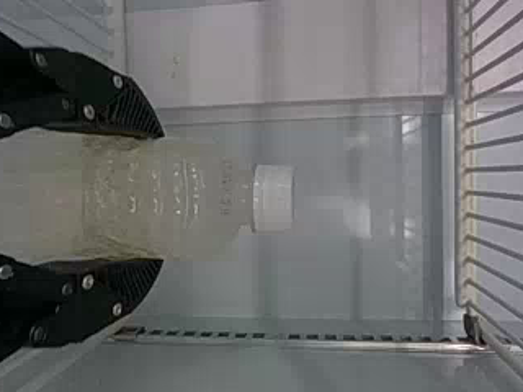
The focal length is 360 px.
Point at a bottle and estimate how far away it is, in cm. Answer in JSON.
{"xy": [149, 198], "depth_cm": 14.9}
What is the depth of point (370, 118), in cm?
30.3
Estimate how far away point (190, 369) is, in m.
0.239
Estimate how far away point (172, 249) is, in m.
0.152
